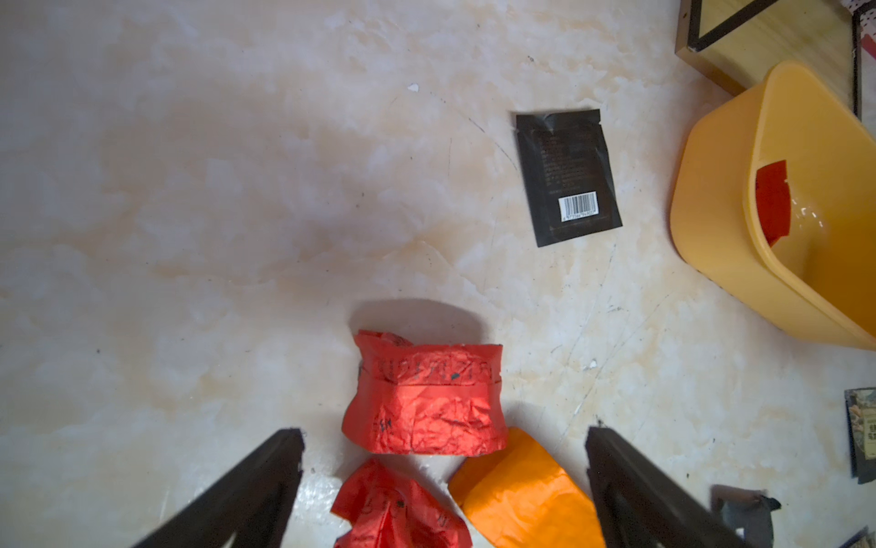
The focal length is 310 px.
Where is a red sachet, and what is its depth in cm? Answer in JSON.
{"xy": [424, 406], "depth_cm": 15.8}
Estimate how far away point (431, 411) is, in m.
0.16
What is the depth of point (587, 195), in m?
0.23
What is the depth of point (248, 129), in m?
0.17
